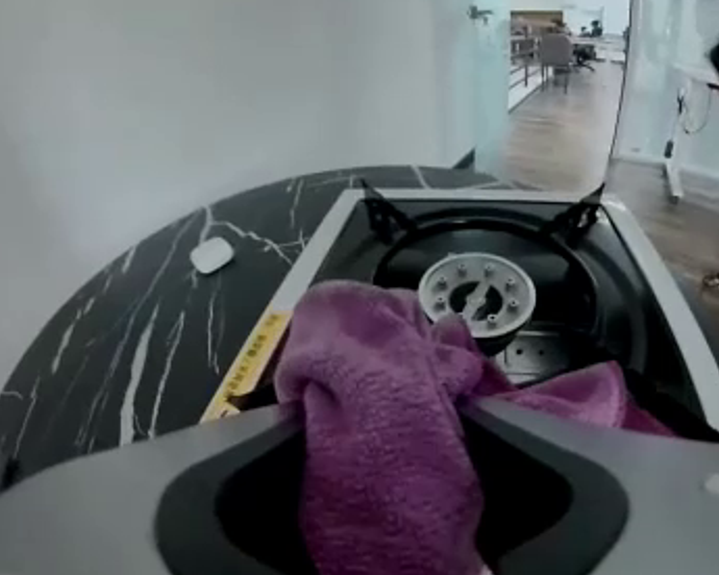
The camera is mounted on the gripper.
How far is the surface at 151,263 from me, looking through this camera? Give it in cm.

42.4 cm.

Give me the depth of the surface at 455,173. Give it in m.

0.463 m.

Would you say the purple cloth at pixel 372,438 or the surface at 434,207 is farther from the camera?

The surface at 434,207.

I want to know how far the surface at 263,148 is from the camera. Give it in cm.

81.7 cm.

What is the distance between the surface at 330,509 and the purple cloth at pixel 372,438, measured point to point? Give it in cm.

2.9 cm.

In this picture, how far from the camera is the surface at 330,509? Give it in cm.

9.2 cm.

